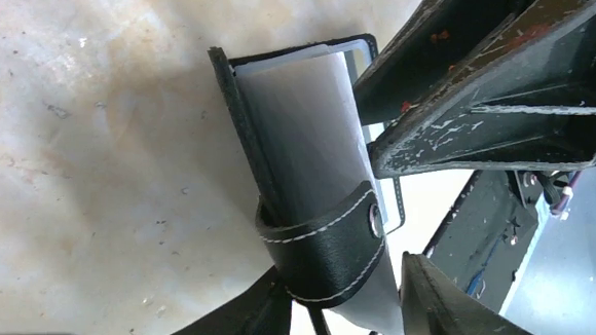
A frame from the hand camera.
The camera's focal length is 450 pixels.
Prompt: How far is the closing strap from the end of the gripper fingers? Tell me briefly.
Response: Estimated at 3.9 centimetres.

